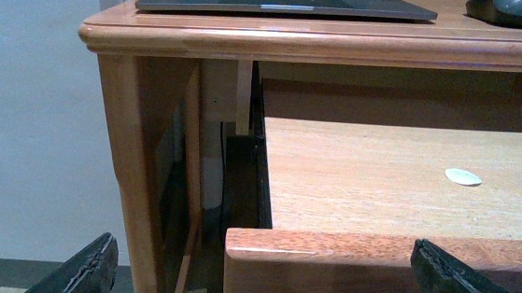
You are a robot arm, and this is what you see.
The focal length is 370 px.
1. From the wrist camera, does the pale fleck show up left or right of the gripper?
right
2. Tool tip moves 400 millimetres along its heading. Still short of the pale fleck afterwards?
no
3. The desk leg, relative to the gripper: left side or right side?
left
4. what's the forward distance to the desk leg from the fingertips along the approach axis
275 millimetres
